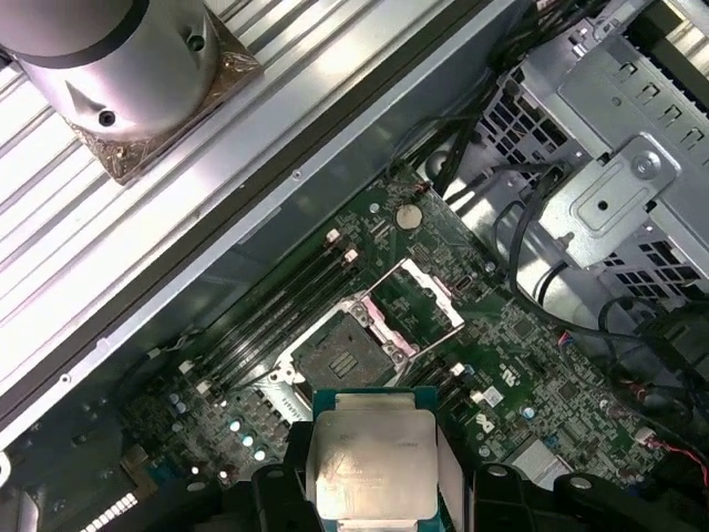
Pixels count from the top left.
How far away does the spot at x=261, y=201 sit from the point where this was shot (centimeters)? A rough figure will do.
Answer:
20 centimeters
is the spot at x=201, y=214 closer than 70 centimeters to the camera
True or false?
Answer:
True
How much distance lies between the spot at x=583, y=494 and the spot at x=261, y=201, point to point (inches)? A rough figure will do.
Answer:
6 inches
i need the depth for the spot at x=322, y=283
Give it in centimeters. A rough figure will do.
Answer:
34 centimeters
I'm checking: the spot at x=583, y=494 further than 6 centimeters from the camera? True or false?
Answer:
True
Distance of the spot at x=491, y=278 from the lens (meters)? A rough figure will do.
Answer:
0.34 meters
